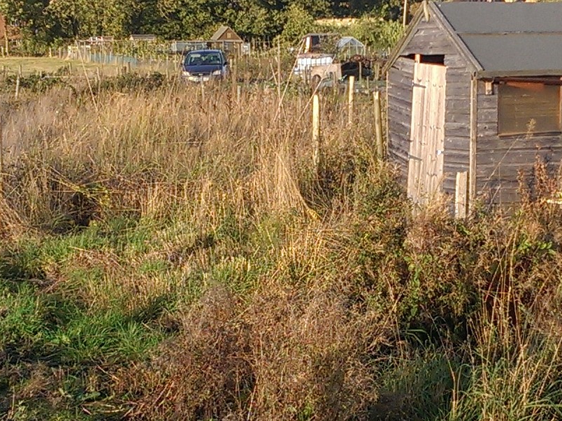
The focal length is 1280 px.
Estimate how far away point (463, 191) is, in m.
10.137
